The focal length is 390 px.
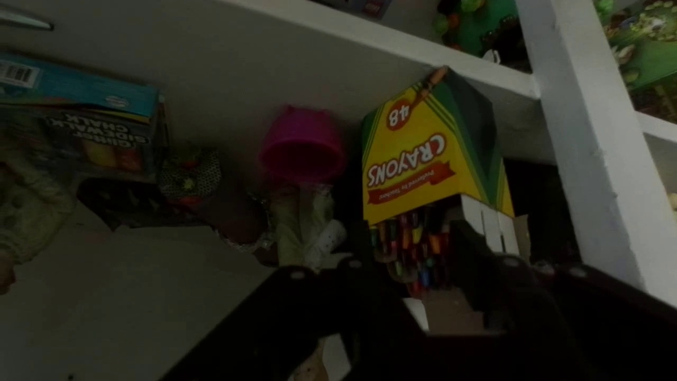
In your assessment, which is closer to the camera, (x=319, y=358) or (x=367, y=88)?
(x=367, y=88)

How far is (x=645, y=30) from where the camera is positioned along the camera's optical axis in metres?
0.48

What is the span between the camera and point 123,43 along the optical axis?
0.21m

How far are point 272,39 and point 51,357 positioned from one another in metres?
0.44

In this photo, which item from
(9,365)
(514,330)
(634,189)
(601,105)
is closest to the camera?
(514,330)

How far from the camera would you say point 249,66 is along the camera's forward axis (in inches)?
9.06

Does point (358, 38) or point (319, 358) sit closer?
point (358, 38)

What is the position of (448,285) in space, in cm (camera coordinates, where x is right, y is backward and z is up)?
(6.7, -24.5, -5.8)

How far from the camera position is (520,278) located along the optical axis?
0.12m

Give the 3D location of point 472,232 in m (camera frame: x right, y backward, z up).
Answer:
(0.051, -0.151, -0.015)

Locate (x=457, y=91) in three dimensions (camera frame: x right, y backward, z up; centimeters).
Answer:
(6.8, -22.7, 5.9)

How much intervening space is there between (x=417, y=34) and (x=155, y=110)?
0.37 m

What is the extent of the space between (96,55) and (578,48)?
0.956 feet

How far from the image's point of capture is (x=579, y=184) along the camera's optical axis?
221 mm

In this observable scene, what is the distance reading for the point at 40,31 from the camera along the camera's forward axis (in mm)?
205

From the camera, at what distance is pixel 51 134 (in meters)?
0.25

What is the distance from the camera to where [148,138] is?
0.25 metres

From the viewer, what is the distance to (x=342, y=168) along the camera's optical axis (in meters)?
0.28

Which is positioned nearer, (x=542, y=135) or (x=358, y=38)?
(x=358, y=38)

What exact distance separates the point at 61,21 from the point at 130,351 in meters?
0.38

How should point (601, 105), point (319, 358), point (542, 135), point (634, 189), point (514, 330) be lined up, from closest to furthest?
point (514, 330) < point (634, 189) < point (601, 105) < point (542, 135) < point (319, 358)

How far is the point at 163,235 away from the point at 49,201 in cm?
20.2

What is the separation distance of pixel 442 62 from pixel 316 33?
80 millimetres
